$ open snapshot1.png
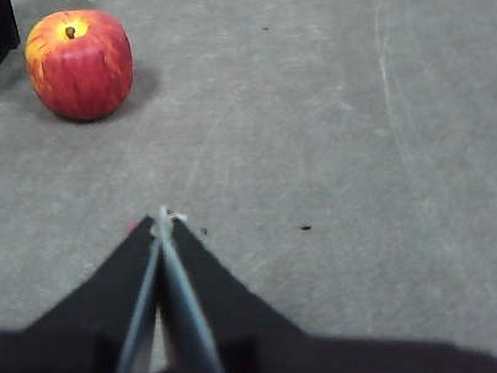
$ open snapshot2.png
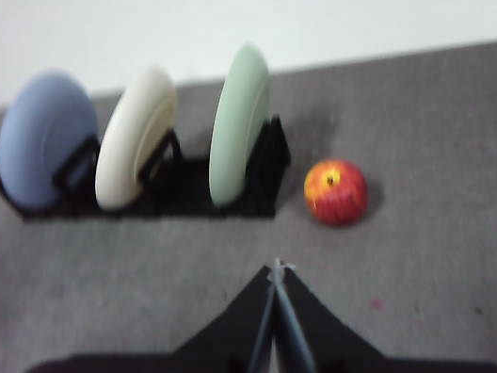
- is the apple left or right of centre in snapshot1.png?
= left
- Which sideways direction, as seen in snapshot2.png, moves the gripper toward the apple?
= right
